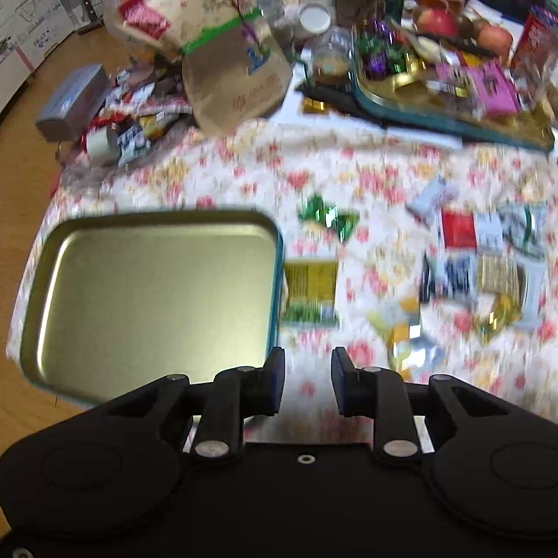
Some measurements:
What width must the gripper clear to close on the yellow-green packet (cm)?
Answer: 4.4 centimetres.
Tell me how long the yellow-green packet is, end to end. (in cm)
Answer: 6.2 centimetres.
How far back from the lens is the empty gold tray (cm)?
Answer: 30.8 centimetres.
